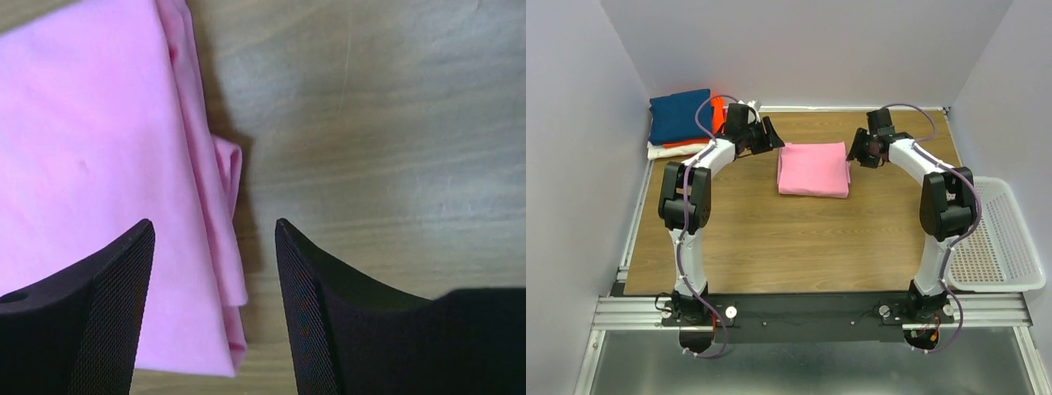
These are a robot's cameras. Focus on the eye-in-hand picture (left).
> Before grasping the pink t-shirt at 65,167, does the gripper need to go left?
yes
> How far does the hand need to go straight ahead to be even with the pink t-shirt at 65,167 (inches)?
Along the tool axis, the pink t-shirt at 65,167 sits beyond the tool tip by 2.3 inches.
